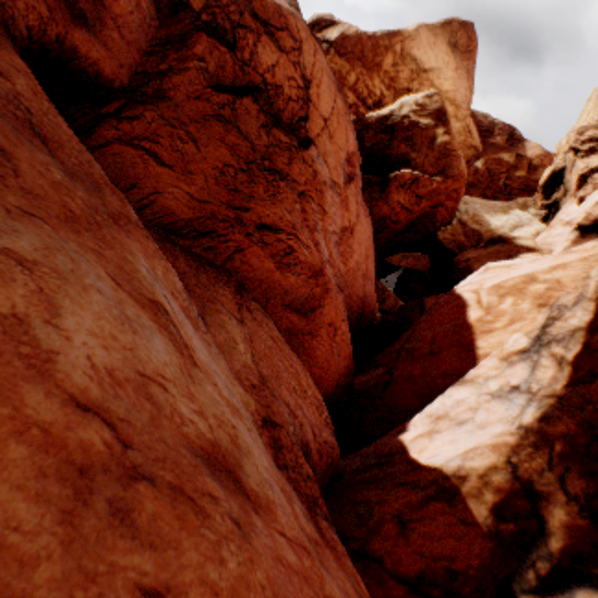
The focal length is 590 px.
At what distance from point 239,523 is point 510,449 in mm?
7658

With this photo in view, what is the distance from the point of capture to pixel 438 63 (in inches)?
2127

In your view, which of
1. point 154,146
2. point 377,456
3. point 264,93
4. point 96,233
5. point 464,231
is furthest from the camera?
point 464,231

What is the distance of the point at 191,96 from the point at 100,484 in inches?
587

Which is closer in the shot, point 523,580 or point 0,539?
point 0,539

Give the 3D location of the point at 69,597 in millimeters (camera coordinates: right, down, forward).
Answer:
(-1651, 2121, 4540)

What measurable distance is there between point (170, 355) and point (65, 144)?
15.7 feet

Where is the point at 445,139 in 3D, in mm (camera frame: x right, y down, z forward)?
(10359, -11357, 40389)

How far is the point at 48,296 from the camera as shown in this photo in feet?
19.6

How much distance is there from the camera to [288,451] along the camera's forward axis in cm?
960

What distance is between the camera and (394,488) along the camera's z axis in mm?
11801

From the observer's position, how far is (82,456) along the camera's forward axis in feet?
17.2

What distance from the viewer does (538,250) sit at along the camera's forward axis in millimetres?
38640

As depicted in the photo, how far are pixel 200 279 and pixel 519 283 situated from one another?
1130 cm

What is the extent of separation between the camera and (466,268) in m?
40.0

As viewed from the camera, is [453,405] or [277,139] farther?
[277,139]

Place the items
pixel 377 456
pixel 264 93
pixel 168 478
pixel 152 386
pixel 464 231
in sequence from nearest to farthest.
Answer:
pixel 168 478, pixel 152 386, pixel 377 456, pixel 264 93, pixel 464 231

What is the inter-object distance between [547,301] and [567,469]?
718cm

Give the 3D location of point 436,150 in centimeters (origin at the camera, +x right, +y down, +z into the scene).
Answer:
(968, -1055, 4036)

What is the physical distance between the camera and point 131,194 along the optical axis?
14075 millimetres

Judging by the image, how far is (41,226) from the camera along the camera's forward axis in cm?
687

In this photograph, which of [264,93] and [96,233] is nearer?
[96,233]

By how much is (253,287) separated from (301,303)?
1.64 metres
